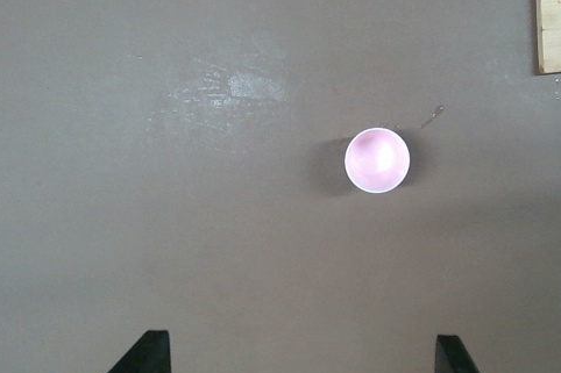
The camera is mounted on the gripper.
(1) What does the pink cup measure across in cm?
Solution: 7.8 centimetres
